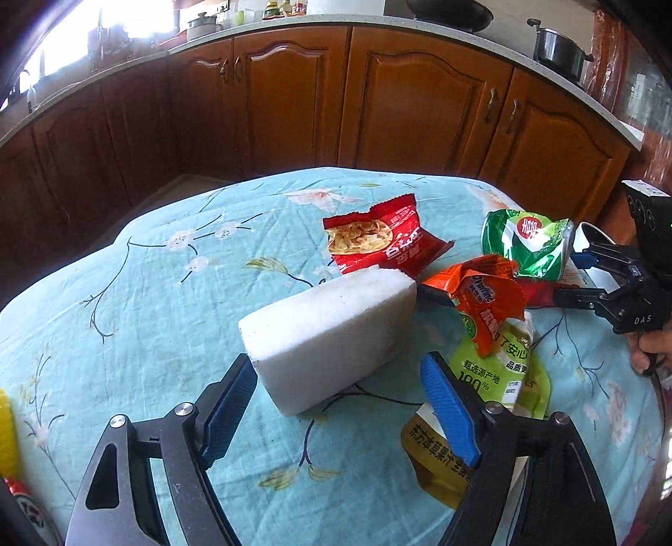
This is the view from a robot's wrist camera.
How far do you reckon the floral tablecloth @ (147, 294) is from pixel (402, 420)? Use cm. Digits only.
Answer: 20.5
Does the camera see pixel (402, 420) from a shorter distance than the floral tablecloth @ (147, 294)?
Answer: Yes
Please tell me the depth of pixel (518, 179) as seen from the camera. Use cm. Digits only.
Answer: 61.1
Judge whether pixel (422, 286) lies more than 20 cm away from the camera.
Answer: No
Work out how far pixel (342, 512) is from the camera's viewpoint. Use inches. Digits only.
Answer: 3.9
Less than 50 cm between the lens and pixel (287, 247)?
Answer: Yes
